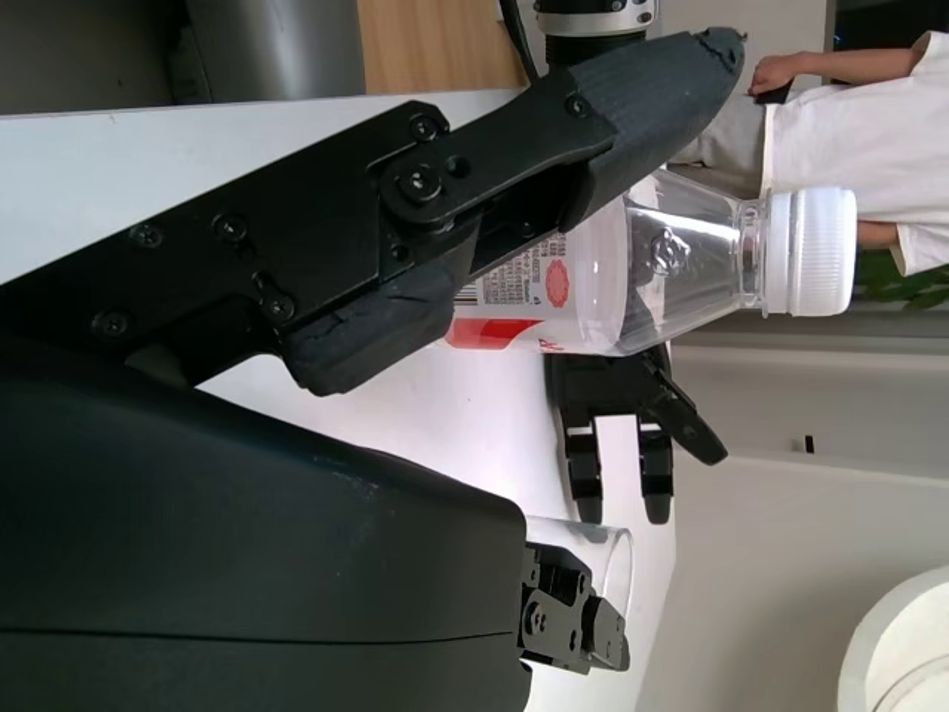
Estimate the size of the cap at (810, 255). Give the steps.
True size ≈ 3.0 cm
Edge pixels: (808, 315), (813, 188)
Apparent size = √((813 − 808)² + (315 − 188)²) = 127 px
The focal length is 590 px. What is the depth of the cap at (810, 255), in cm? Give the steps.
Depth = focal length × true size ÷ apparent size = 590 × 3.0 ÷ 127 = 13.9 cm
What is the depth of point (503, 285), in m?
0.153
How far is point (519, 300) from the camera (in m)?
0.153
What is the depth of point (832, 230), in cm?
13.1
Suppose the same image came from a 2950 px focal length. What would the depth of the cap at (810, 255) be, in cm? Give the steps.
Depth = focal length × true size ÷ apparent size = 2950 × 3.0 ÷ 127 = 69.7 cm
